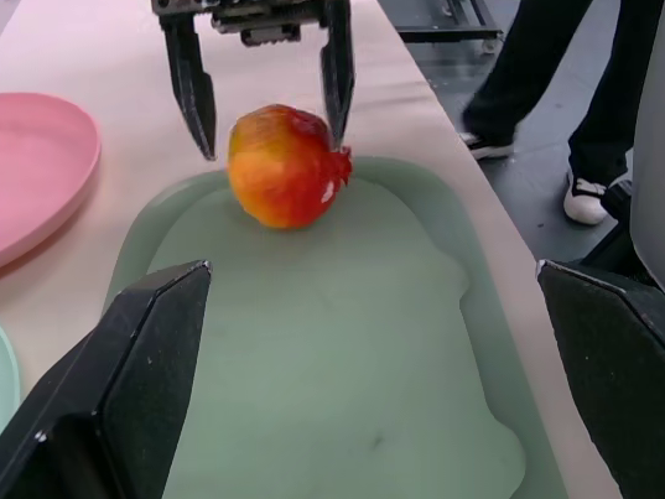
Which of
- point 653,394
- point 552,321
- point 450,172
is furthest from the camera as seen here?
point 450,172

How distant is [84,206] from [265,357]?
0.174 metres

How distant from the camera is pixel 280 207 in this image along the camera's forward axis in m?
0.275

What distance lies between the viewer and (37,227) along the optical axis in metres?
0.278

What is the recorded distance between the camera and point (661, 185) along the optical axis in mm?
186

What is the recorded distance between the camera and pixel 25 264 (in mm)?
290

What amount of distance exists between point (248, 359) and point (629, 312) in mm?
193

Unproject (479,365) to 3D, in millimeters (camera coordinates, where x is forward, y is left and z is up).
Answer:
(228, -69, -55)

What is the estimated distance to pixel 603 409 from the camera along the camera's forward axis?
0.079 meters

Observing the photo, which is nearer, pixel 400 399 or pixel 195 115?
pixel 400 399

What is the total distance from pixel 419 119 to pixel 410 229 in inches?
4.78

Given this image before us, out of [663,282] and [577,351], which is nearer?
[577,351]

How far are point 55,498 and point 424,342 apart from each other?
0.197m

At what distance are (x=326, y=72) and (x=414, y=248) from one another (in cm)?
10.8

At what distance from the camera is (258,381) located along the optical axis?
9.10 inches

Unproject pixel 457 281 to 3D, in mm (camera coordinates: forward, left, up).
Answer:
(262, -67, -17)

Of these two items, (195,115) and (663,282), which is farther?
(195,115)

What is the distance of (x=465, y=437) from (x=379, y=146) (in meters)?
0.212

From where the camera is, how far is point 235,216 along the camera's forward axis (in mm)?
305

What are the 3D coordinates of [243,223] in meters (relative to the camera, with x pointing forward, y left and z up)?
(0.301, 0.054, 0.016)

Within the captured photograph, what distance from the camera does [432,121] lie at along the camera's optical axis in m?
0.370

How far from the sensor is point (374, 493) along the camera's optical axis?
0.637 ft

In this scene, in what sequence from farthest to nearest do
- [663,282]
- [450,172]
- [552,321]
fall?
[450,172] > [663,282] > [552,321]
